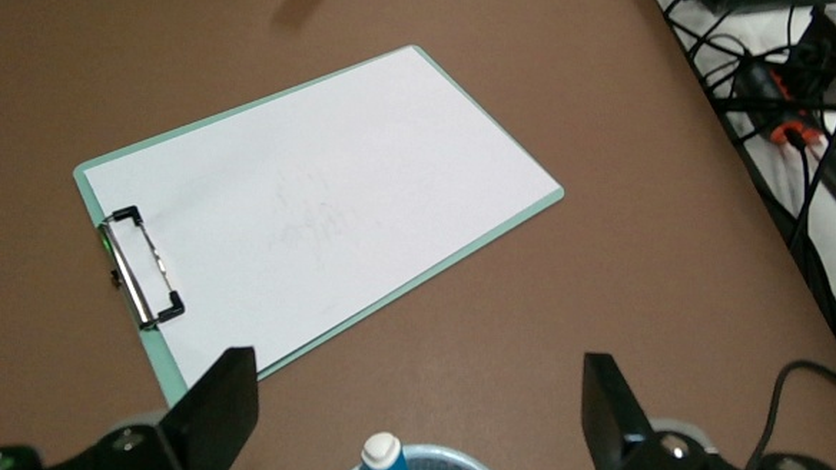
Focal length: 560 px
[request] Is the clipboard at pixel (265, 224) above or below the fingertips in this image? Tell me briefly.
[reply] The clipboard at pixel (265, 224) appears above the fingertips in the image.
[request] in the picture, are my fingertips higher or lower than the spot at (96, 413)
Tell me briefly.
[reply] The fingertips are higher in the picture.
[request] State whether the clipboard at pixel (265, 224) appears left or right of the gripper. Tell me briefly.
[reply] Measured against the claw, the clipboard lies left.
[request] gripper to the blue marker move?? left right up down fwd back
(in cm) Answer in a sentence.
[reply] In gripper coordinates, the offset from the fingertips to the blue marker is 1.8 centimeters to the left, 5.4 centimeters down and 3.5 centimeters forward.
